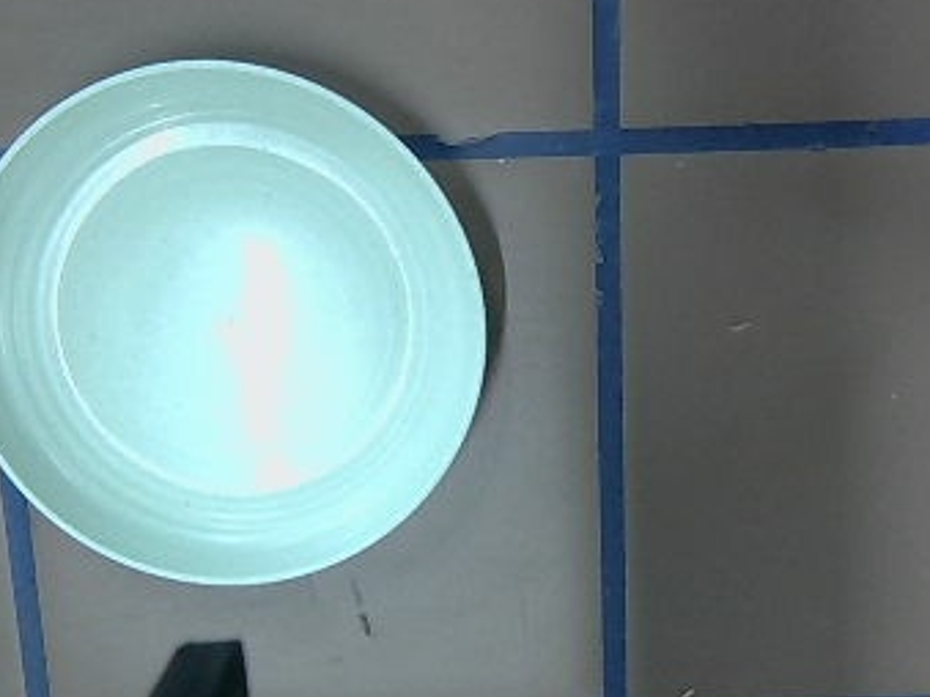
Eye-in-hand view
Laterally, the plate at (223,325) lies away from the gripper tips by 14.1 centimeters left.
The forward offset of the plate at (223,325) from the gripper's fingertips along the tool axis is 33.3 centimeters.
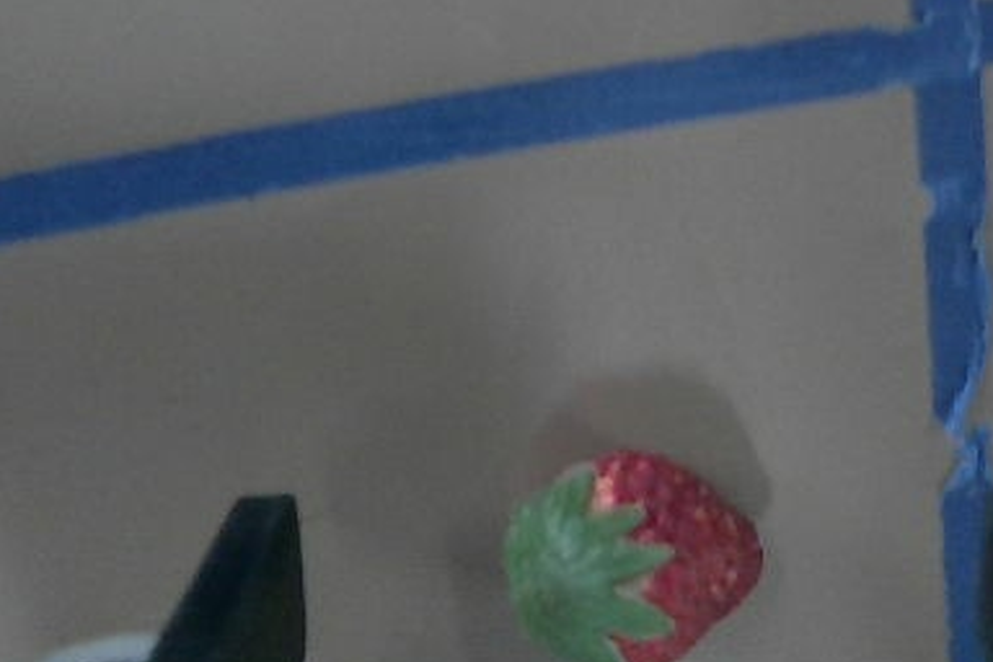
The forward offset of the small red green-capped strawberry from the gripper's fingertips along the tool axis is 1.5 centimeters.
